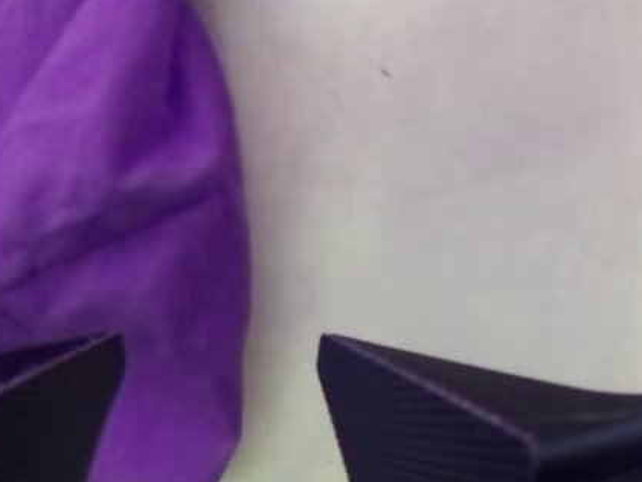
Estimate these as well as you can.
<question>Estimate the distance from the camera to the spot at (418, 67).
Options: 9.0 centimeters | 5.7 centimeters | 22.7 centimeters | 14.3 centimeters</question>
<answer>14.3 centimeters</answer>
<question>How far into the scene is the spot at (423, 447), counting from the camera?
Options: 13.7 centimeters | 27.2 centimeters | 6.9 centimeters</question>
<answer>6.9 centimeters</answer>
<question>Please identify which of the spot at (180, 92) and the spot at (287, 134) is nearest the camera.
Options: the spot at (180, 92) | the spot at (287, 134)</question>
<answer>the spot at (180, 92)</answer>
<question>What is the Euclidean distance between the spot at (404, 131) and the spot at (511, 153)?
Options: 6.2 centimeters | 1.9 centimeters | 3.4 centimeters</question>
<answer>3.4 centimeters</answer>
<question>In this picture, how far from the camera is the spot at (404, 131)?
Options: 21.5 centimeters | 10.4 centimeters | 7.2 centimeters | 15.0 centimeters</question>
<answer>15.0 centimeters</answer>
